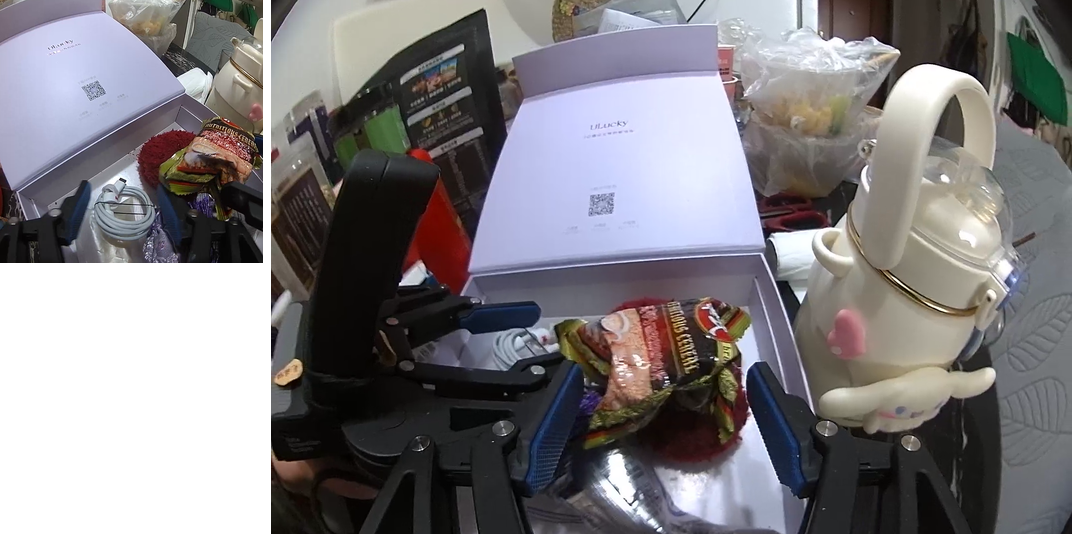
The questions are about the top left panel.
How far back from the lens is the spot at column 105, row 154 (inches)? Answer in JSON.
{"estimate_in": 5.7}

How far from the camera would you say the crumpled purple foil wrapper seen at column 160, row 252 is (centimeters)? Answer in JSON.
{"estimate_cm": 8.1}

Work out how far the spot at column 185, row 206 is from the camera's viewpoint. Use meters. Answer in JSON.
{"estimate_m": 0.079}

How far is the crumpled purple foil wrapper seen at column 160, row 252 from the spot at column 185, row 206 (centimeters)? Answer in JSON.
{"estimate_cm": 4.4}

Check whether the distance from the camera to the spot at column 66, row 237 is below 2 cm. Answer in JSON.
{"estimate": false}

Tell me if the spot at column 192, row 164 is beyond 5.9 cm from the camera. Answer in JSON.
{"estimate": true}

